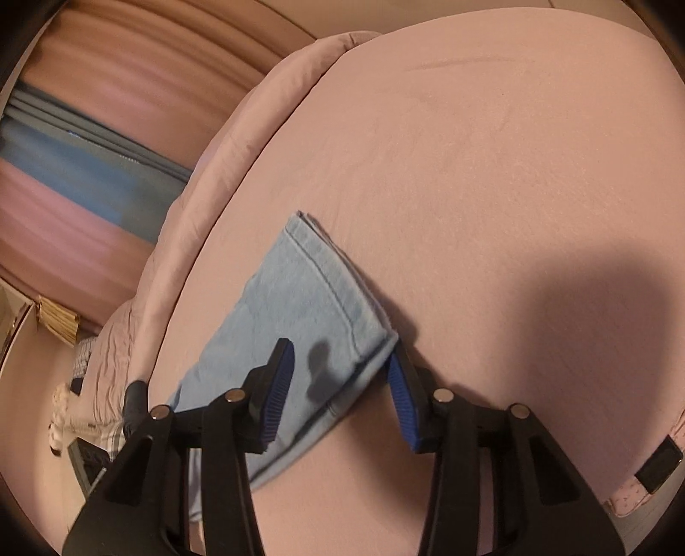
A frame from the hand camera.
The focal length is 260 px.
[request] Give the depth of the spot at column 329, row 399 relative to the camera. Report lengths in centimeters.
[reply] Approximately 12.6 cm
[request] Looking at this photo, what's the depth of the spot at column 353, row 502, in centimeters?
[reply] Approximately 10.1 cm
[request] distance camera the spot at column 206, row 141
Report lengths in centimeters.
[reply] Approximately 105.1 cm
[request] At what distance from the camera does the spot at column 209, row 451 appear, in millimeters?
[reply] Approximately 51 mm
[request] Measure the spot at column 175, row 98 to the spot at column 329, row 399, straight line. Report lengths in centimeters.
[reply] Approximately 142.8 cm
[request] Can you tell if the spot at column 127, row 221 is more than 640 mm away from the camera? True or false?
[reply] True
